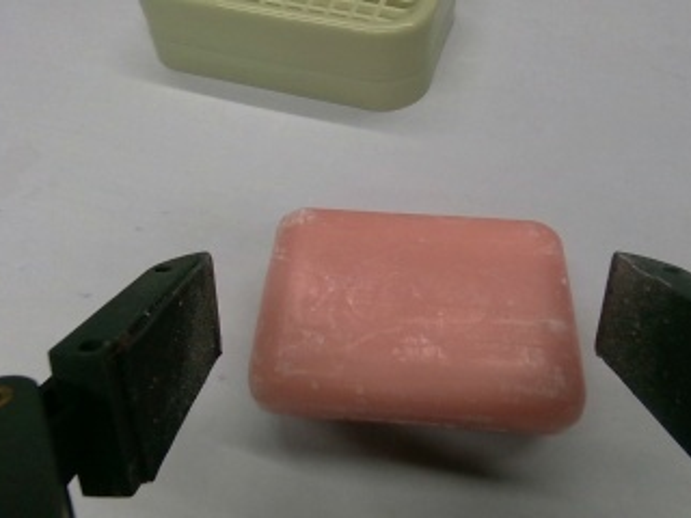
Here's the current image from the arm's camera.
What's the depth of pixel (463, 318) in this frame? Reply in plain English. The picture puts pixel (463, 318) at a depth of 4.2 in.
depth from camera for the soap at (415, 318)
Reply in plain English. The picture puts the soap at (415, 318) at a depth of 4.2 in.
Work out whether pixel (57, 199) or pixel (458, 329) is the more distant one. Reply in plain English. Of pixel (57, 199) and pixel (458, 329), the more remote from the camera is pixel (57, 199).
